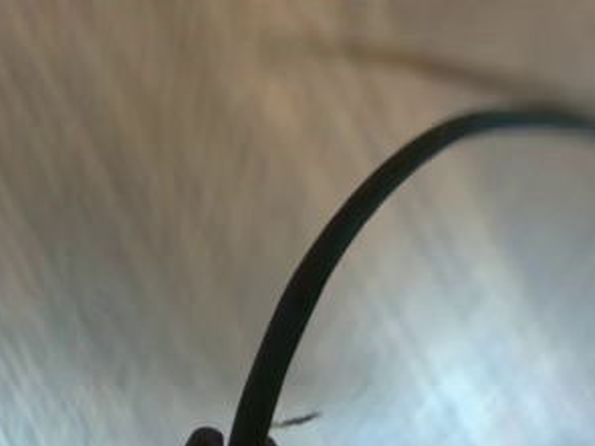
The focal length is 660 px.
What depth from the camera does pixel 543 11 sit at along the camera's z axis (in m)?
0.179

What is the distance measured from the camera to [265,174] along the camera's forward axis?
0.578ft

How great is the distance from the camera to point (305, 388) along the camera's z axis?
7.05 inches

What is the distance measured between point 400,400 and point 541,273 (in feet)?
0.168

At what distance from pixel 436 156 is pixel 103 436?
0.119 metres

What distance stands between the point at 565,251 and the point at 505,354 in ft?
0.105

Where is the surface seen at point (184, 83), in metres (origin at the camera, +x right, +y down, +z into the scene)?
(-0.030, -0.037, 0.174)

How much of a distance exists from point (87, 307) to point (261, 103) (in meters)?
0.073

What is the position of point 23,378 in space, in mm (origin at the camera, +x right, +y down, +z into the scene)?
(-76, 43, 175)

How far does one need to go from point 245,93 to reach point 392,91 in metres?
0.039

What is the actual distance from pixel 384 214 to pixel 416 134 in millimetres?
23

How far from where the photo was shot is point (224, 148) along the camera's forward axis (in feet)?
0.575

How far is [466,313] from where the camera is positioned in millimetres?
182

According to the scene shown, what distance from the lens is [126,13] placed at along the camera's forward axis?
0.172 meters

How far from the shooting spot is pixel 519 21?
0.178 m

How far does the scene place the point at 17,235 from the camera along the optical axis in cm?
17.3

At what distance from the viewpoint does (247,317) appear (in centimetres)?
17.8

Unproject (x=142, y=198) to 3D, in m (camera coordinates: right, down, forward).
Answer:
(-0.042, -0.007, 0.174)
